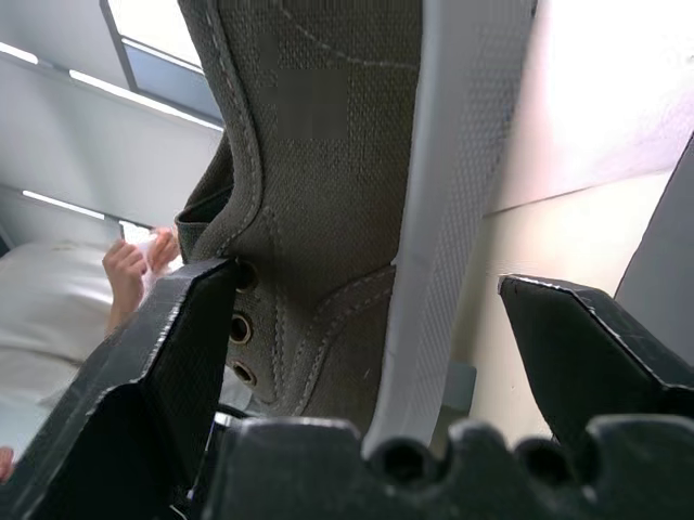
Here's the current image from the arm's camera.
- sensor-to-point x=370, y=154 distance: 8.6 cm
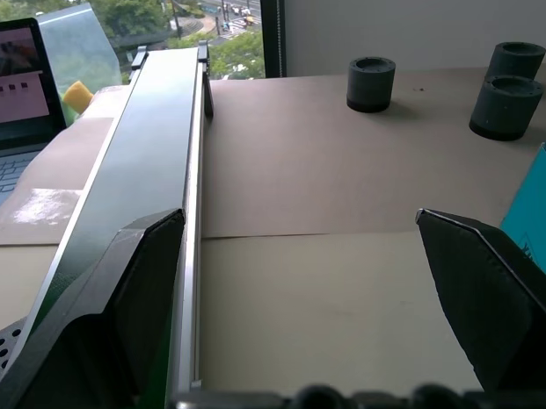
- sensor-to-point x=236, y=111 distance: 50.0 cm
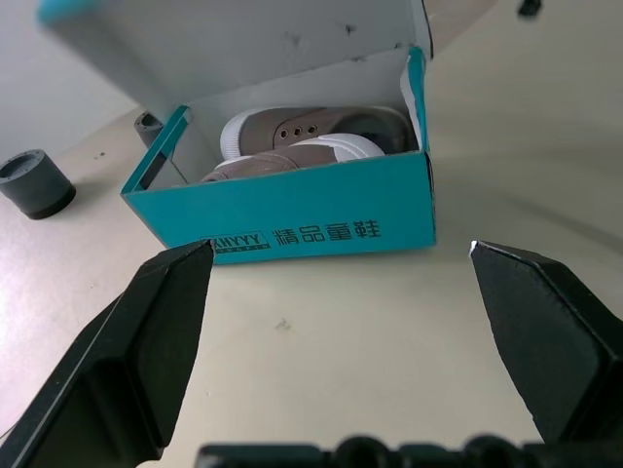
- sensor-to-point x=264, y=103 distance: 34.3 cm
